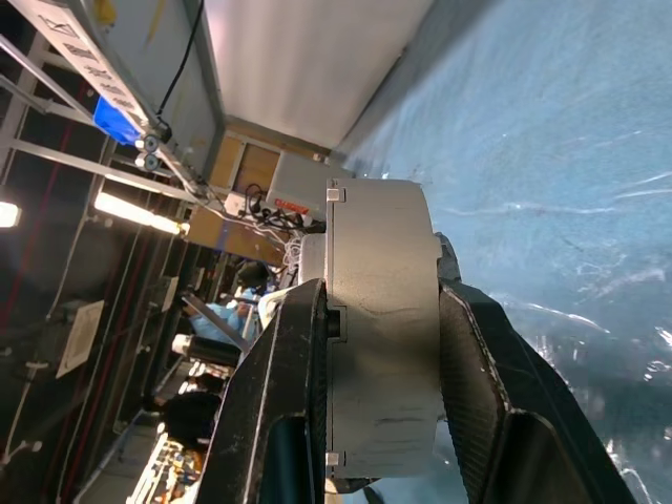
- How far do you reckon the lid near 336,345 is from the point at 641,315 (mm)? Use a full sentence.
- The segment joining the lid near 336,345 and the point at 641,315 has a length of 144mm.
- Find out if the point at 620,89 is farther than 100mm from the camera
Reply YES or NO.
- YES.
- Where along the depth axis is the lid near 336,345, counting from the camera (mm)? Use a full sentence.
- The lid near 336,345 lies at roughly 87mm from the camera.
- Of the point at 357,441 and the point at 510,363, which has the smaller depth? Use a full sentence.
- From the camera's viewpoint, the closer of the point at 357,441 and the point at 510,363 is the point at 510,363.
